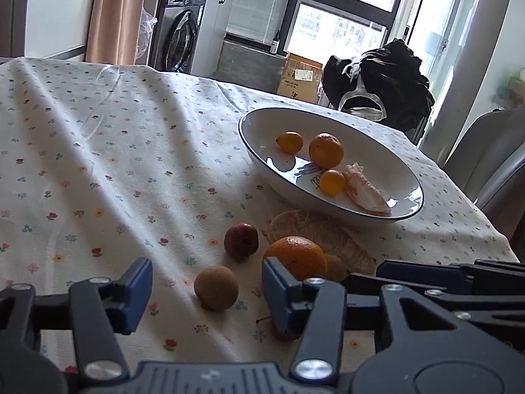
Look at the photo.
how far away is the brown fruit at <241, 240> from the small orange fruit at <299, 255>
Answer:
around 4.7 centimetres
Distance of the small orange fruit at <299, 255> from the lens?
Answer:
around 21.5 centimetres
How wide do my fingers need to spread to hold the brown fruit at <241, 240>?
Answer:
around 2.4 centimetres
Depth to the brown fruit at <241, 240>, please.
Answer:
around 24.7 centimetres
